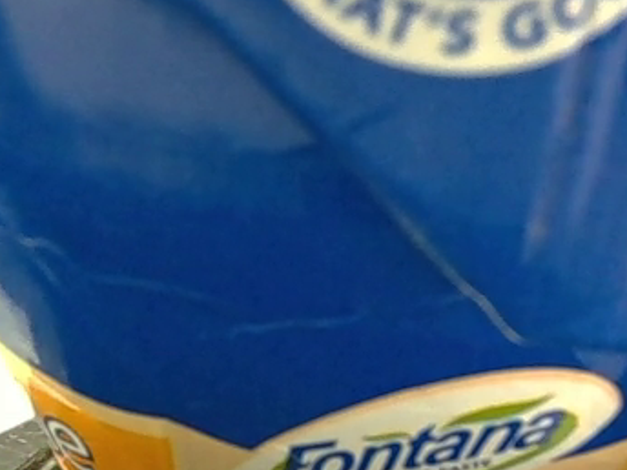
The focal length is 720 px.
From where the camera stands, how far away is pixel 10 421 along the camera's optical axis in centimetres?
60.5

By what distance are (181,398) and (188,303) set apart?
10mm

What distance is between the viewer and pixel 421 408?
0.058 meters

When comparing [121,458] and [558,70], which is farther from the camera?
[121,458]

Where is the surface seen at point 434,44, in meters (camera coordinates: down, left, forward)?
(-0.012, -0.008, 0.045)

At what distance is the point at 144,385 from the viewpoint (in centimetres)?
5.9

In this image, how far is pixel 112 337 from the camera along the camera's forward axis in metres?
0.057

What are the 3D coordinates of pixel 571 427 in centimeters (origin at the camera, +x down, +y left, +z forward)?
(1.7, -2.2, 6.0)

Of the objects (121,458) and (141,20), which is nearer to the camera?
(141,20)

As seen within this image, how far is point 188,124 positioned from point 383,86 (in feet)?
0.042

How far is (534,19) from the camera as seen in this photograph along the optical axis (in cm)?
4.5

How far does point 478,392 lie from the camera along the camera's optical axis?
5.7cm

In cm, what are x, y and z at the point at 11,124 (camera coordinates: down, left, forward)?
(-0.7, 2.0, 4.9)

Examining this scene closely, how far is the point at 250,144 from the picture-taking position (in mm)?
48

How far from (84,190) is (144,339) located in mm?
13

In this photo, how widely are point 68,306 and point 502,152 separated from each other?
3.5 cm

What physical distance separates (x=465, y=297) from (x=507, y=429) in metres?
0.015

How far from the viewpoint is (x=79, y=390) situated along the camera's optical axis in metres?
0.062

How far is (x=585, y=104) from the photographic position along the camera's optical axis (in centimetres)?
4.7
